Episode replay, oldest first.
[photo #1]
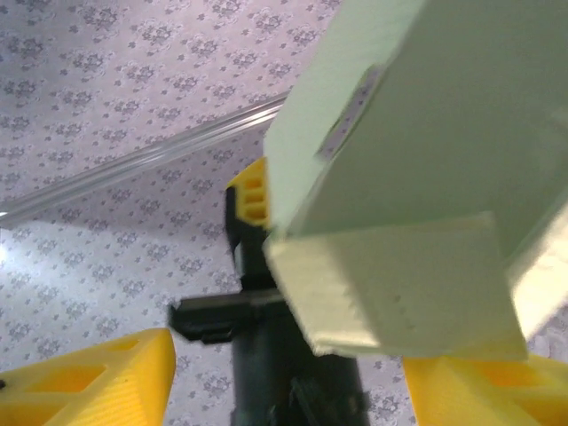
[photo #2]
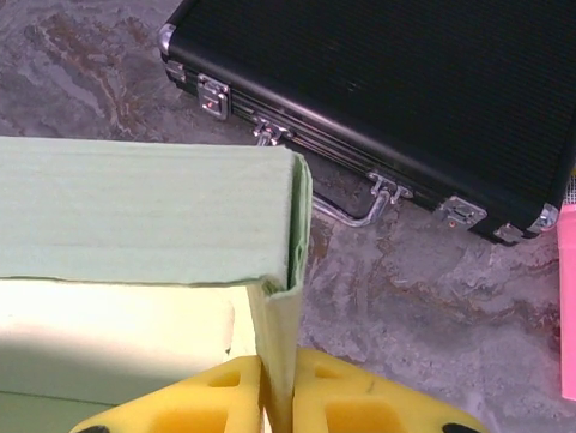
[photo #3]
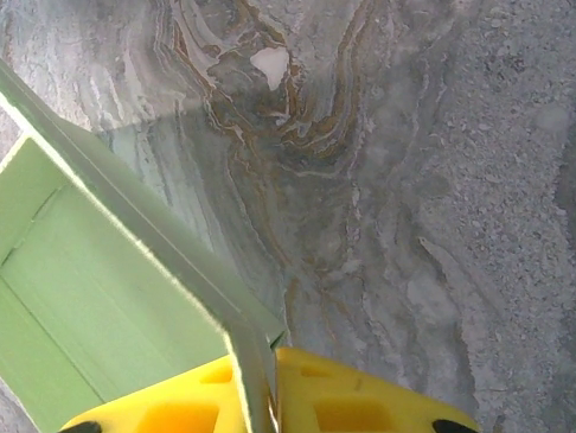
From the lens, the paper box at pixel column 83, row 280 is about 24.0 centimetres away.
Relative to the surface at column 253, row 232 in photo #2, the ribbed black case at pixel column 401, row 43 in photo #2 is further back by 26.1 centimetres.
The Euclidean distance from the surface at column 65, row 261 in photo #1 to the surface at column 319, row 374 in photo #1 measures 81.6 centimetres.
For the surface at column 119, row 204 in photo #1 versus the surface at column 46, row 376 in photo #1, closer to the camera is the surface at column 46, row 376 in photo #1.
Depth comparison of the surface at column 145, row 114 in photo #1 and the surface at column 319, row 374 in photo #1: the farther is the surface at column 145, row 114 in photo #1.
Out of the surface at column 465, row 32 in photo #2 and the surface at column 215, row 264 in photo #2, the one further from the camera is the surface at column 465, row 32 in photo #2.
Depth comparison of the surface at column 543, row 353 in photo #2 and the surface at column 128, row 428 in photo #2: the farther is the surface at column 543, row 353 in photo #2.
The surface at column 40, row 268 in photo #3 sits 24.4 centimetres from the camera.
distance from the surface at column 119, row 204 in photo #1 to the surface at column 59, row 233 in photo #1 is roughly 15.7 centimetres
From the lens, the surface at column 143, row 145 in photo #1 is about 81.2 centimetres away.
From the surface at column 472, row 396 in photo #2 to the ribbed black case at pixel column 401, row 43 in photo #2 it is 24.7 centimetres.
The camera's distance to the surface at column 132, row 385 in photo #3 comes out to 23.3 centimetres.
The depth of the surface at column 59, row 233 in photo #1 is 80.3 centimetres.
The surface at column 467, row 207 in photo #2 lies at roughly 31.4 centimetres from the camera.
